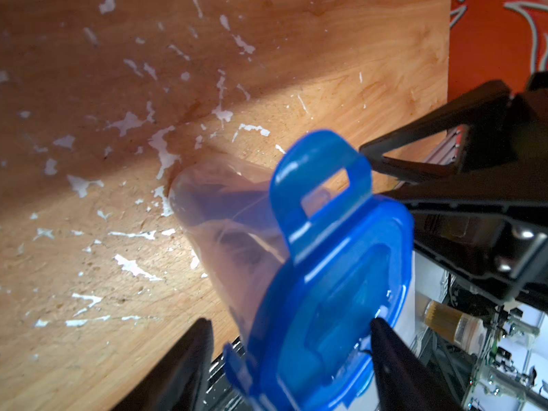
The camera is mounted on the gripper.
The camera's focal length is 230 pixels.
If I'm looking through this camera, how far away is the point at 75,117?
5.6 inches.
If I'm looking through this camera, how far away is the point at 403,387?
2.6 inches.
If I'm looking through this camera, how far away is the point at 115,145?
6.1 inches.
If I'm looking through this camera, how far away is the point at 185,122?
6.9 inches.
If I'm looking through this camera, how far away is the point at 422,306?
24.5 inches.
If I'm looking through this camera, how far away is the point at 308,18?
8.6 inches.
